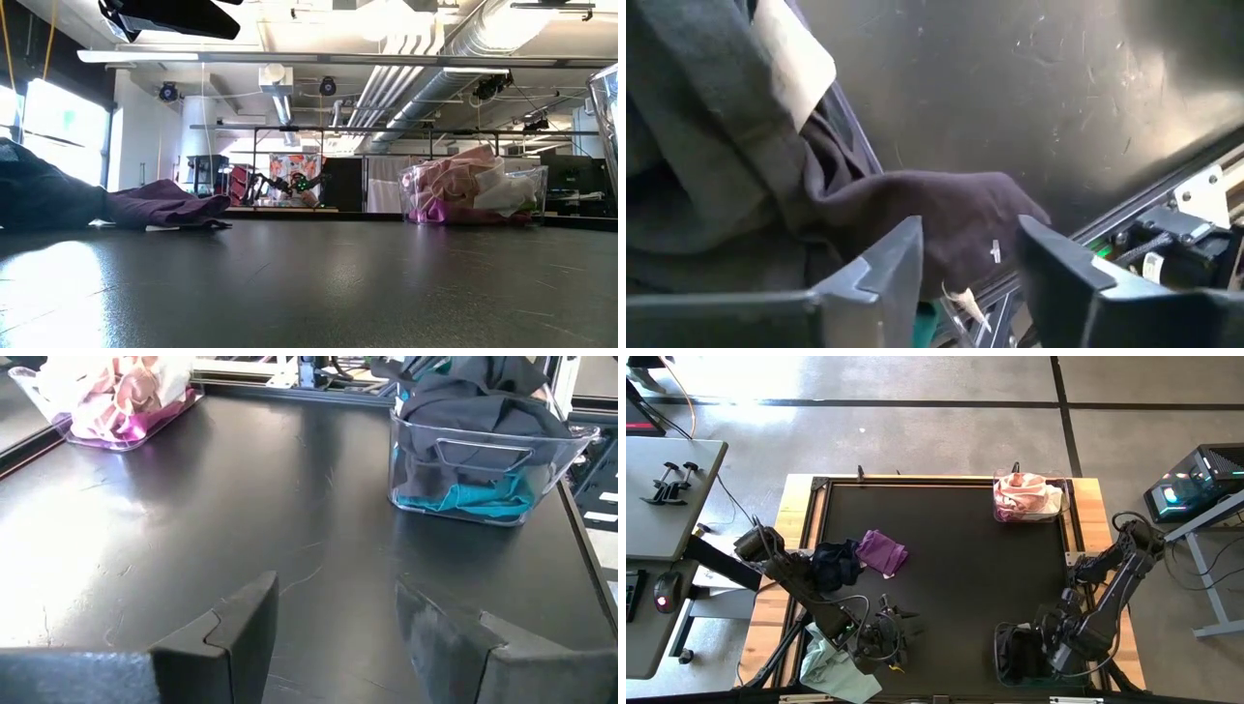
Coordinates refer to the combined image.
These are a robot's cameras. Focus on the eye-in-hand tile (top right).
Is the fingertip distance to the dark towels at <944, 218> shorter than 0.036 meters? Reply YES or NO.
YES

